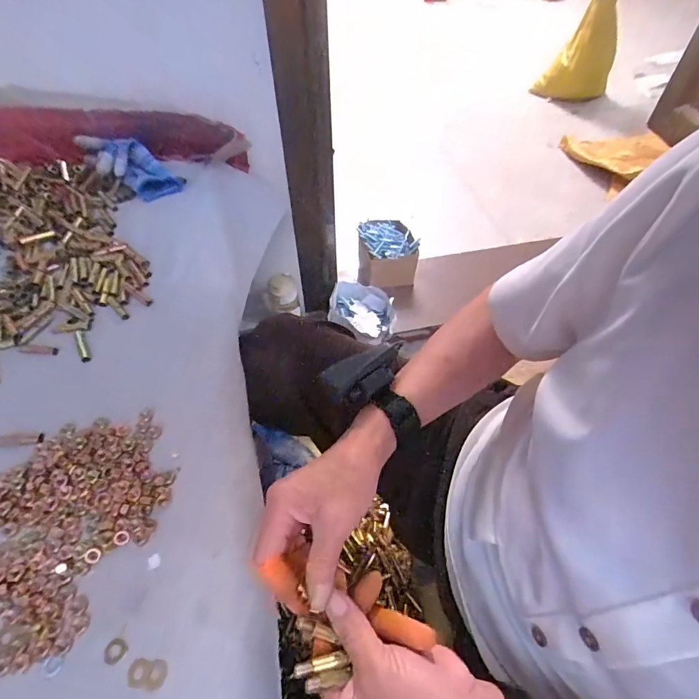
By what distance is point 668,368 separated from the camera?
0.22 m

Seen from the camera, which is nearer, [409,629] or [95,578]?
[409,629]

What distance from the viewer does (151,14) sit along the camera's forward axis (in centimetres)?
60.1

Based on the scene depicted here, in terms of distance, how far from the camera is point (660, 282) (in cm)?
22.1

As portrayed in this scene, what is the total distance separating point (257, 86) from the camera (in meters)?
0.72

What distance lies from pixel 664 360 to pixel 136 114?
0.73 m

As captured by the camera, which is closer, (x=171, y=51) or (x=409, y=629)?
(x=409, y=629)

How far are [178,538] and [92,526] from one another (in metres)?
0.08

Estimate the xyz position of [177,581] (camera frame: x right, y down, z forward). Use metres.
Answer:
(-0.144, 0.193, 0.348)

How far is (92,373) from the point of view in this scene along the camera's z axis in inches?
18.37

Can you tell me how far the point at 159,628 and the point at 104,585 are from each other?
0.197ft

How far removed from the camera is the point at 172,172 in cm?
68.4

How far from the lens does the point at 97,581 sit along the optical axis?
0.35m

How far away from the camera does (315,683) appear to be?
0.876 ft

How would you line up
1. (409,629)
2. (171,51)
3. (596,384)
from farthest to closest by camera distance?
1. (171,51)
2. (409,629)
3. (596,384)

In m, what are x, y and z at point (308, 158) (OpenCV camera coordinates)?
(-0.089, -0.413, 0.899)

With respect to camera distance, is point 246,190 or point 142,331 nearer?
point 142,331

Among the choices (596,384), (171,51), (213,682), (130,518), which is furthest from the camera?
(171,51)

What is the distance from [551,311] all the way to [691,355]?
0.322 feet

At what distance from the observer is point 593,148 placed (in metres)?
1.60

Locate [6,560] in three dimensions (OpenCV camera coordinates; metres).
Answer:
(-0.293, 0.181, 0.357)

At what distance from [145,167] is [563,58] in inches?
73.68

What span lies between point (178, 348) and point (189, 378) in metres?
0.05
